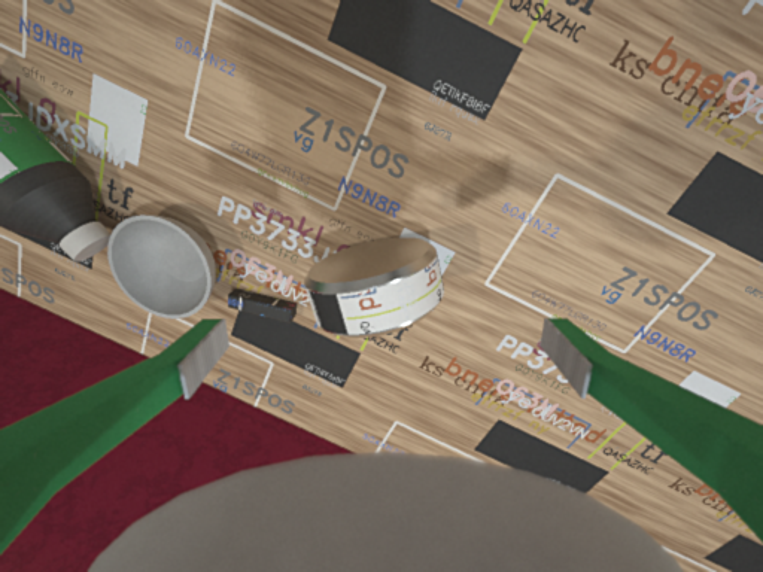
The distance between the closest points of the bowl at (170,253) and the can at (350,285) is 7.8 cm.
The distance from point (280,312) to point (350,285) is 11.5 cm.
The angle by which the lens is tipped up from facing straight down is 25 deg.
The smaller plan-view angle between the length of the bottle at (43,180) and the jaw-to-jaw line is 52 deg.
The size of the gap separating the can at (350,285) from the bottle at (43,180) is 15.6 cm.
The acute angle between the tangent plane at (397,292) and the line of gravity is 61 deg.
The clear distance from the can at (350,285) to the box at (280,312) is 4.1 cm.
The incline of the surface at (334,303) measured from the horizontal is 20 deg.
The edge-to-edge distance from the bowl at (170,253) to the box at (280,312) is 1.2 cm.
